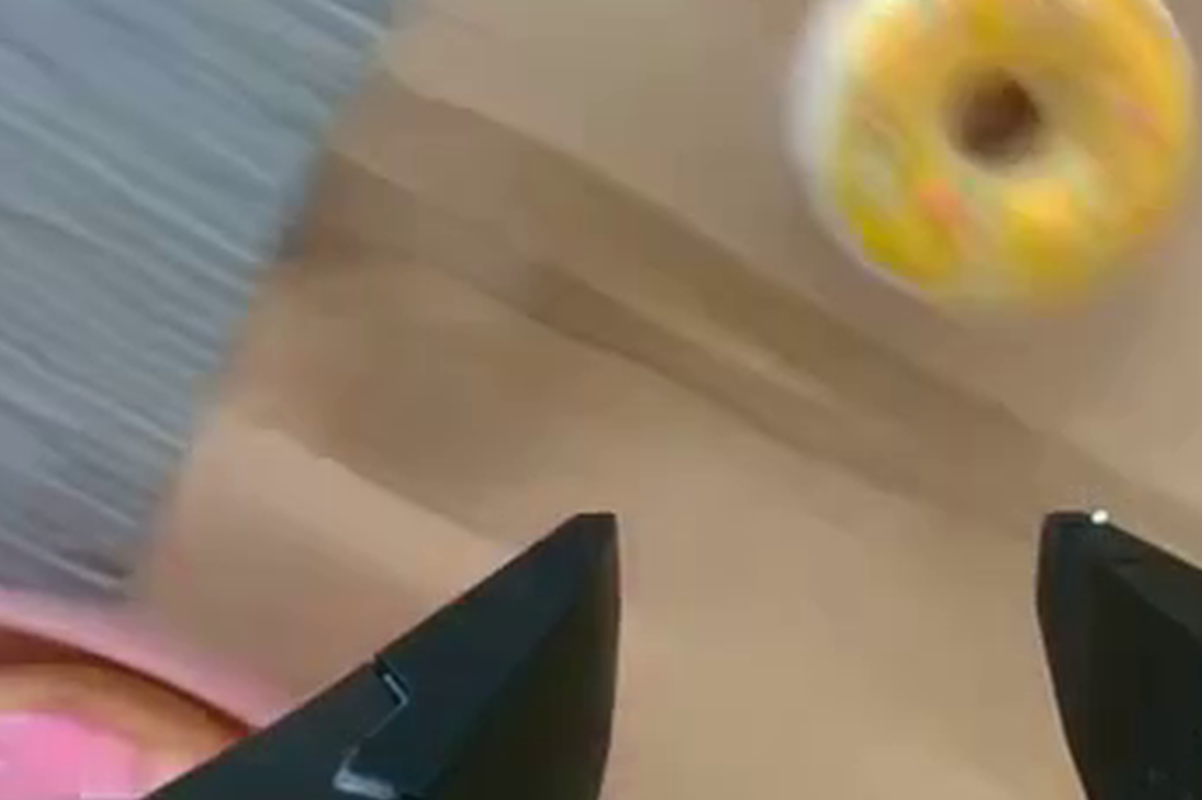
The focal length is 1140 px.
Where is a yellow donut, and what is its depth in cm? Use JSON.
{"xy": [987, 75], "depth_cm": 14.0}
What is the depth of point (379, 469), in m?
0.173
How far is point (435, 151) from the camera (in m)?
0.160
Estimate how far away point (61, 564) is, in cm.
18.0
